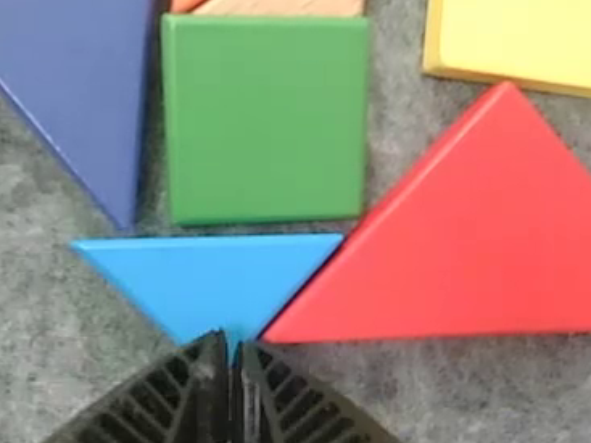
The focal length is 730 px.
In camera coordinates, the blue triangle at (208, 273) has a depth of 12.8 cm.
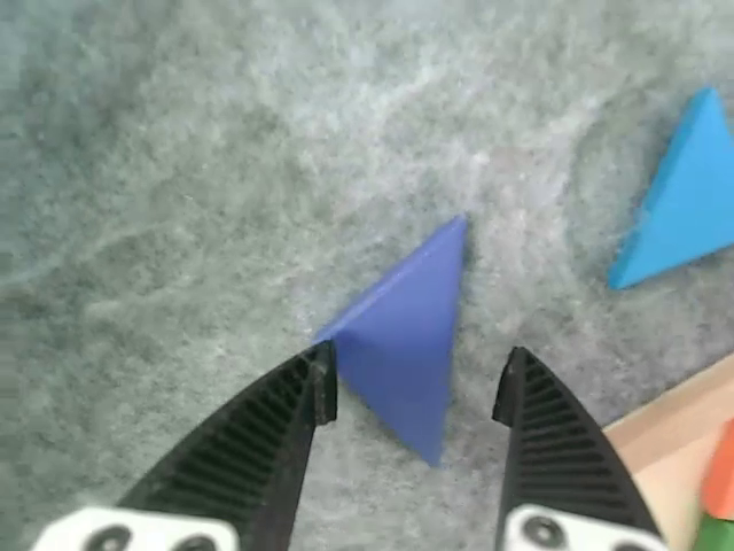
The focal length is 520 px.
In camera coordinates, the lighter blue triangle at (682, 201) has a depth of 12.0 cm.
